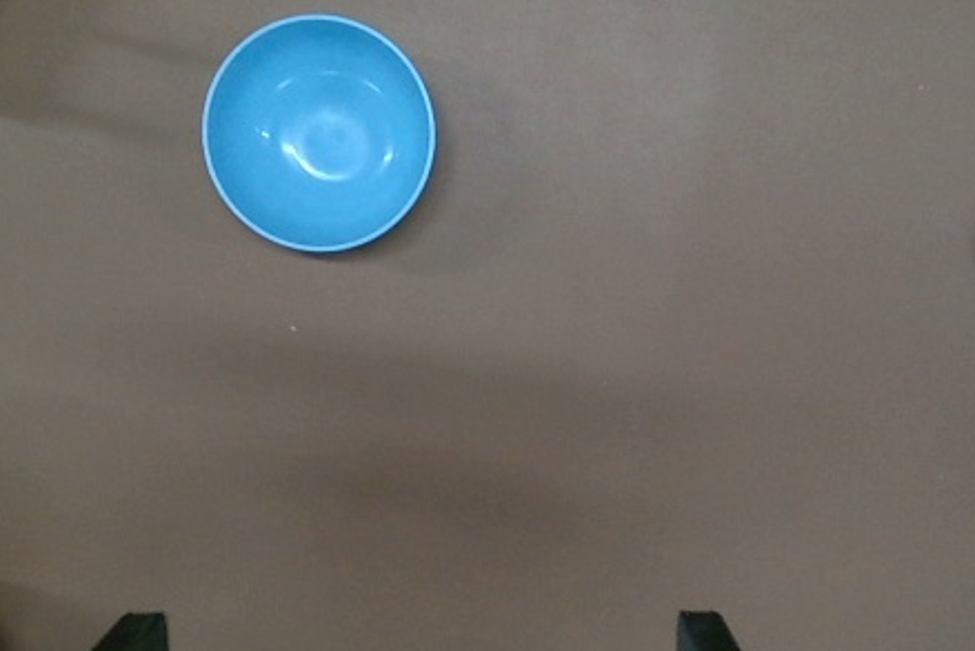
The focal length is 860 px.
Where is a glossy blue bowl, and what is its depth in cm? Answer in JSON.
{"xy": [318, 123], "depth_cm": 53.4}
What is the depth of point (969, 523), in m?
0.572
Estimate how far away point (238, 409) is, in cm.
56.7
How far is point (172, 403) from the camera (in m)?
0.567
